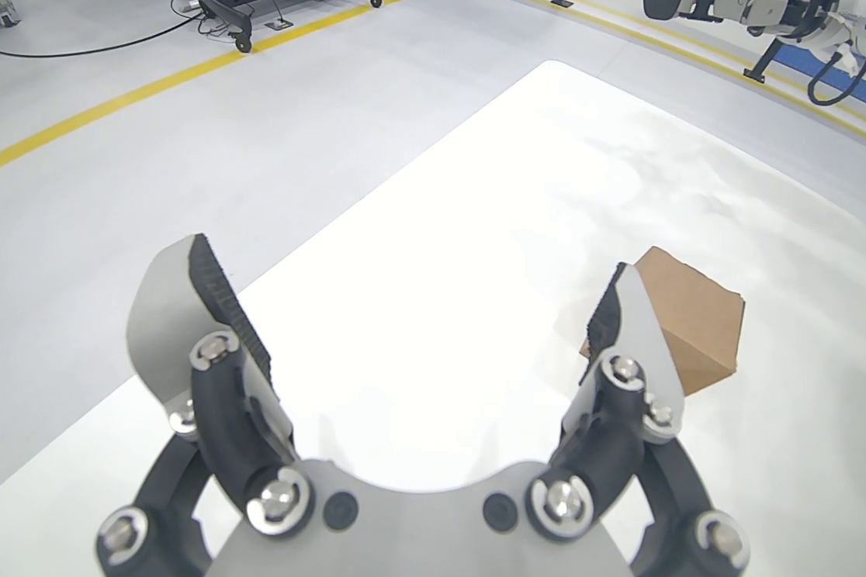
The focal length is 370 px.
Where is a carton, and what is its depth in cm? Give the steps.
Pixel: (695, 314)
Edges: (680, 261), (727, 377)
Size in pixels = sqrt((727 - 680)^2 + (377 - 261)^2) = 125 px
Physical size ≈ 9.5 cm
Distance = focal length * physical size / size in pixels = 370 * 9.5 / 125 = 28.1 cm
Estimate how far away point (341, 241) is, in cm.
36.4
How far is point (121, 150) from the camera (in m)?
1.259
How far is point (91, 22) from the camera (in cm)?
180.2
